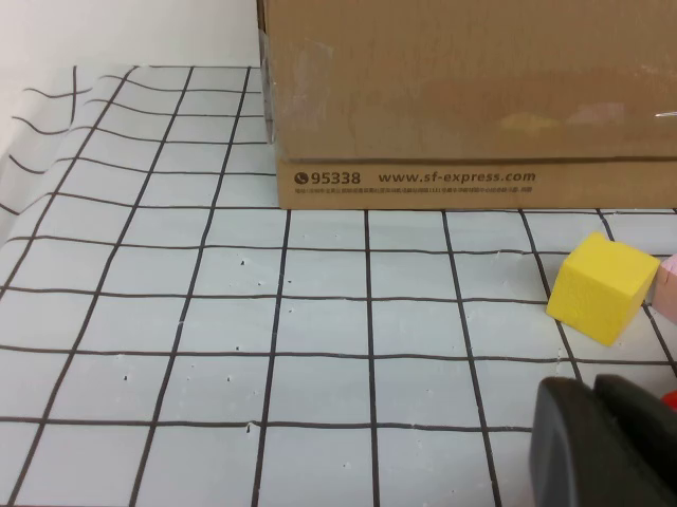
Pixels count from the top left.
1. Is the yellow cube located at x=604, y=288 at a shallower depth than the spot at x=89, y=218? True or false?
True.
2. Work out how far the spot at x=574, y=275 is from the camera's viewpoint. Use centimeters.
32.8 centimeters.
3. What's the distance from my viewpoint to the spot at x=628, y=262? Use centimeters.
32.7 centimeters.
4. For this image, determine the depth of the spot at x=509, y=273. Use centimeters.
37.6 centimeters.
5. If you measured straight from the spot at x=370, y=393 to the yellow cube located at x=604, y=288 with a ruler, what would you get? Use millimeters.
130 millimeters.
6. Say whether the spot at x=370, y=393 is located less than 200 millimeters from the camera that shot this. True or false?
False.
